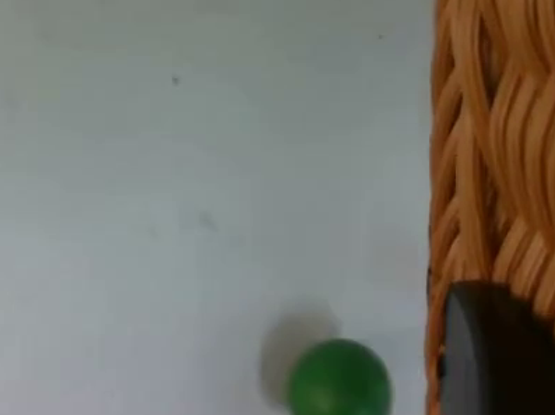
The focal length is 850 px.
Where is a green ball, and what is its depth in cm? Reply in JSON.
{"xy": [341, 384], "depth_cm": 35.3}
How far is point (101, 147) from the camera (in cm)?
31.8
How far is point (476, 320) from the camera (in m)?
0.122
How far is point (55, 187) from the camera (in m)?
0.311
